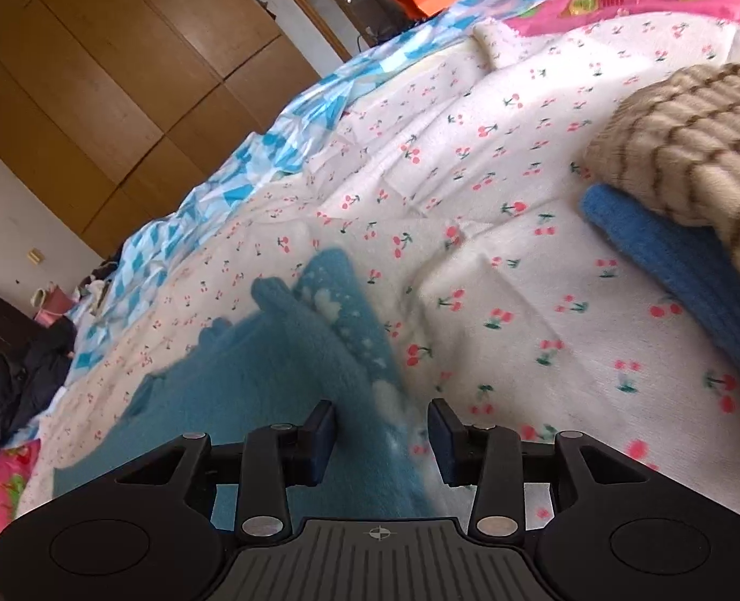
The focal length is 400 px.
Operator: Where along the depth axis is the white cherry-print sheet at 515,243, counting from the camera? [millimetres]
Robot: 182 mm
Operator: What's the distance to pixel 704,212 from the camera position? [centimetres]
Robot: 8.2 cm
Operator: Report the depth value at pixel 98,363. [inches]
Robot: 23.7 in
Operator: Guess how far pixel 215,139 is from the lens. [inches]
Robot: 74.7 in
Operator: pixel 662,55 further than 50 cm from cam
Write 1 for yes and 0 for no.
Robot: 0
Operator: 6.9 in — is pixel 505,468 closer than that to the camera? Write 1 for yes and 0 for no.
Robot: 1
